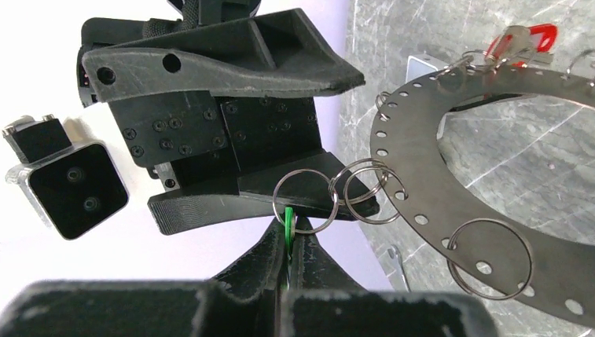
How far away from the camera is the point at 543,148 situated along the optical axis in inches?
12.36

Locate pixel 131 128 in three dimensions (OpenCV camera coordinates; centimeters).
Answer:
(-8.3, -2.0, 17.3)

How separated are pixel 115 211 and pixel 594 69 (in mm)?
357

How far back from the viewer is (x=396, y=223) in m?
0.648

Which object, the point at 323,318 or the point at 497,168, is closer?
the point at 323,318

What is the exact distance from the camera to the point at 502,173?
369 mm

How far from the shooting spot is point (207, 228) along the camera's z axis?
85.1 centimetres

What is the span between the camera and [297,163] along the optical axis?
18.0cm

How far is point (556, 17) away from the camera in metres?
0.279

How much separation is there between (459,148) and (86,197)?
0.408 metres

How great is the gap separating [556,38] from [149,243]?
0.840 metres

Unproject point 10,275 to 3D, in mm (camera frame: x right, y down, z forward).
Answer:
(-633, 236, 758)

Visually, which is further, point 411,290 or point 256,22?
point 411,290

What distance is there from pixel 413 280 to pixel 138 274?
59.2 cm

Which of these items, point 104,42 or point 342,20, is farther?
point 342,20

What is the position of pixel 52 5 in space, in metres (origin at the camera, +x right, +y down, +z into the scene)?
(-0.400, -0.266, 0.571)

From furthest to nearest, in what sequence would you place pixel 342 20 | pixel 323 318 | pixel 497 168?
1. pixel 342 20
2. pixel 497 168
3. pixel 323 318

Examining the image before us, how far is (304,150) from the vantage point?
0.195 m

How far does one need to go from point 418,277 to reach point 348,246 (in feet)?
0.757

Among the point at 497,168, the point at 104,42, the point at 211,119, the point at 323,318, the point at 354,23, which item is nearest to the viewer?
the point at 323,318

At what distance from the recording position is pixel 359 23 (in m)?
0.623

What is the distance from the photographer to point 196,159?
7.48 inches

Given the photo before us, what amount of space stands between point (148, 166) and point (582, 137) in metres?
0.336
